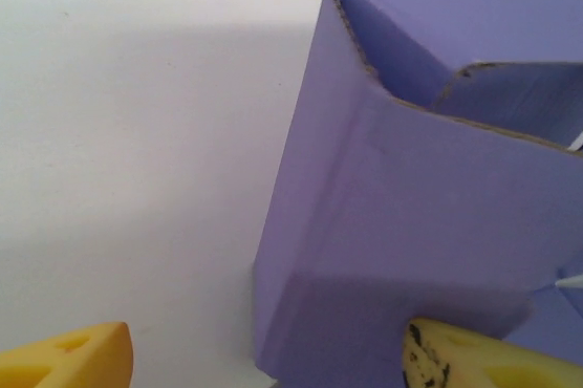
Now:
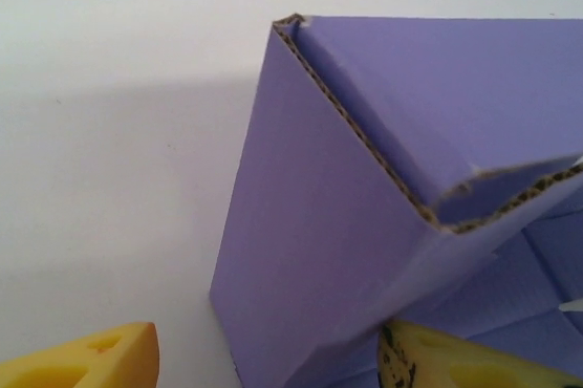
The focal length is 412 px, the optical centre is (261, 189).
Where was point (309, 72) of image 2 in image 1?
moved
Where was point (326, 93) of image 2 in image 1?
moved
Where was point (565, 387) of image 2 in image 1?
on the gripper
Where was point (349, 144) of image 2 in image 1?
moved
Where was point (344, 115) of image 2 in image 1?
moved
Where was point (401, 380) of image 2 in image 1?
on the gripper
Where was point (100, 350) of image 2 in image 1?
on the gripper
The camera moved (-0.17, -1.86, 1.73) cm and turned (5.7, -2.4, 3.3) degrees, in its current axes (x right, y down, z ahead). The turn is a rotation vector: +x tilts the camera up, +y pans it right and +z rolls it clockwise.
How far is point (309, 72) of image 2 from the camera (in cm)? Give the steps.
In image 1: it moved, so can't triangulate
Estimated depth ≈ 6.4 cm
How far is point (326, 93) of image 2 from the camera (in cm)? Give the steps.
In image 1: it moved, so can't triangulate
Estimated depth ≈ 6.2 cm
